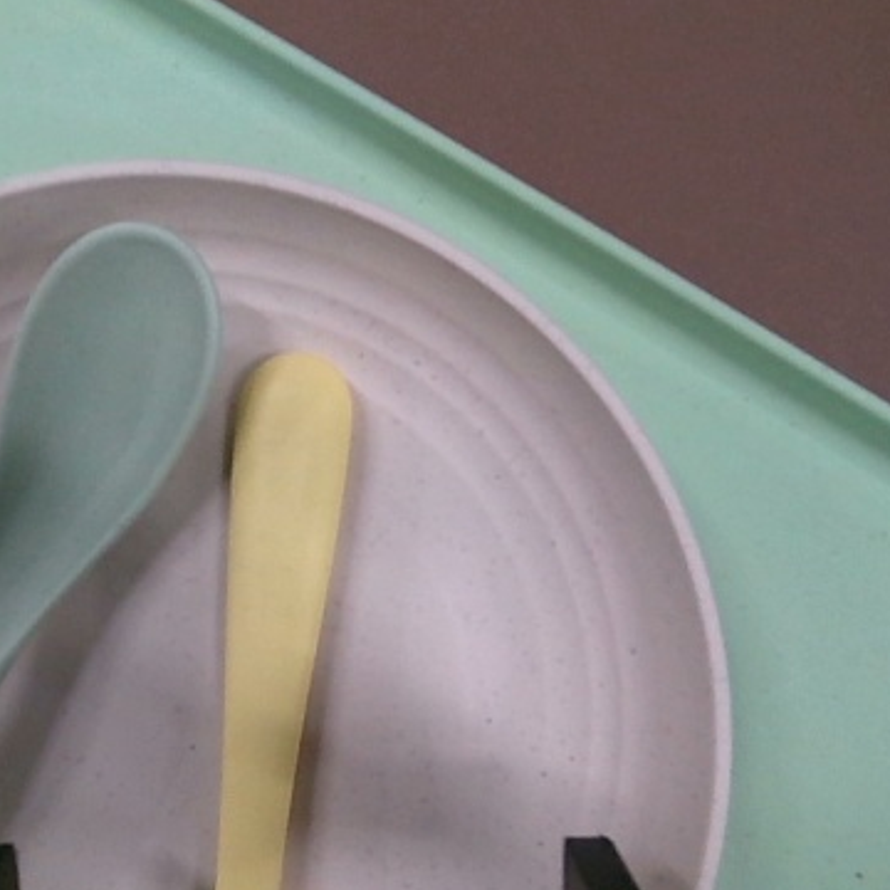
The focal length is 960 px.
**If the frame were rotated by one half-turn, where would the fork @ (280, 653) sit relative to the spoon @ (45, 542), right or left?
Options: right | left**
left

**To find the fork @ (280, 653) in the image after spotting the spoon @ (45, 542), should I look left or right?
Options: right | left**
right

